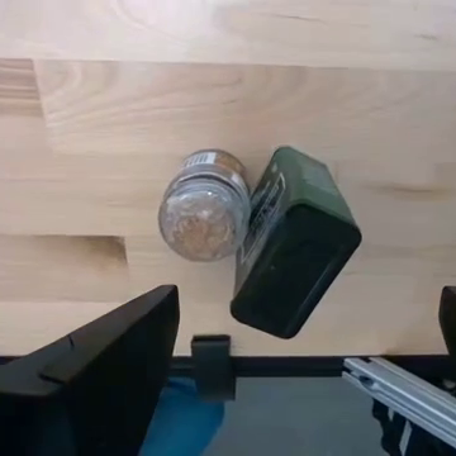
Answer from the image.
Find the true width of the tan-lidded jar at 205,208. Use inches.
1.5 inches
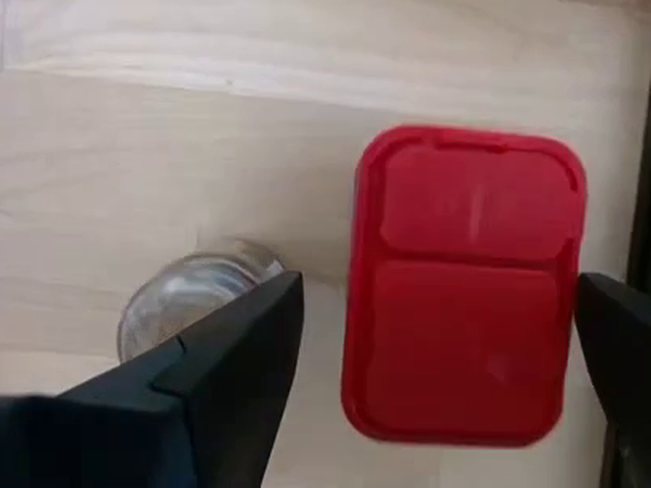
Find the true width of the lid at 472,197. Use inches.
1.8 inches
